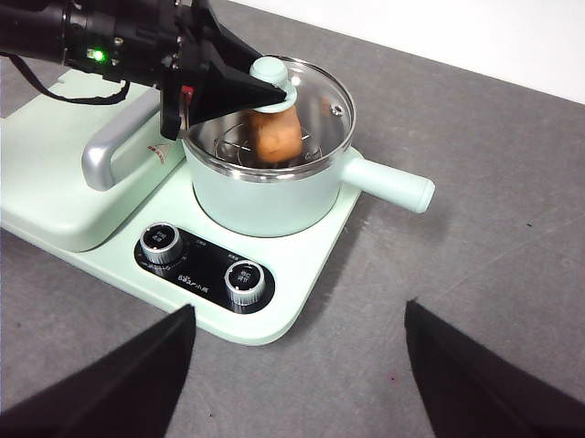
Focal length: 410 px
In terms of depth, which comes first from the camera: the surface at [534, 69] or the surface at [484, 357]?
The surface at [484, 357].

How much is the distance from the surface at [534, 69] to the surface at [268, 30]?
~439 mm.

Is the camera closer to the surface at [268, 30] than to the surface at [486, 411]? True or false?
False.

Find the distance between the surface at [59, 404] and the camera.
~72 mm.

